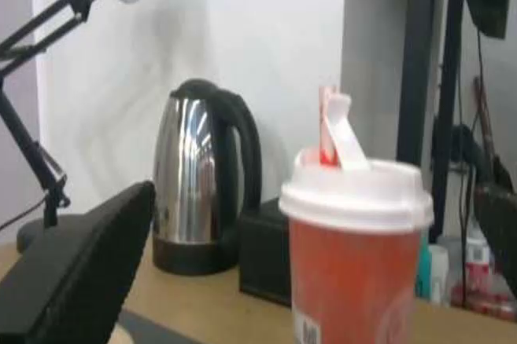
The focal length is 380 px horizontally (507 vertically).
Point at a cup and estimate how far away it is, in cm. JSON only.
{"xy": [352, 305], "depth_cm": 18.7}
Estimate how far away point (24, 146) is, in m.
0.701
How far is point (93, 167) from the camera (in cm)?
95.4
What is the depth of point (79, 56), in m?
0.924
